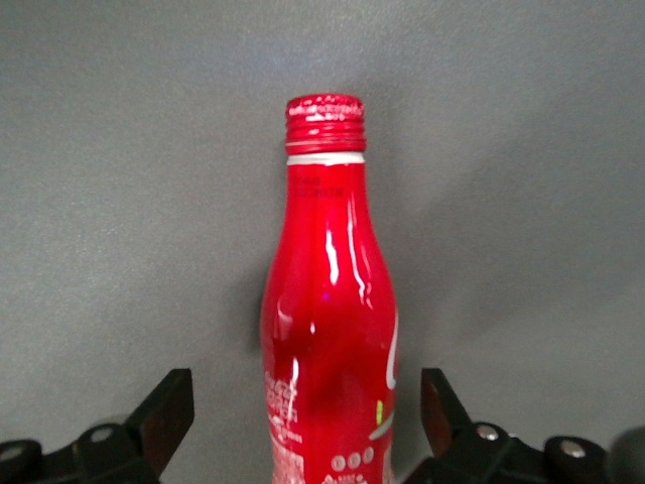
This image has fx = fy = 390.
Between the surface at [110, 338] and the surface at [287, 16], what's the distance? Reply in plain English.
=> Looks like 16 cm.
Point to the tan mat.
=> This image doesn't seem to have a tan mat in it.
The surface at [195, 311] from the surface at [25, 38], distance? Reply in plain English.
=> About 13 cm, straight-line.
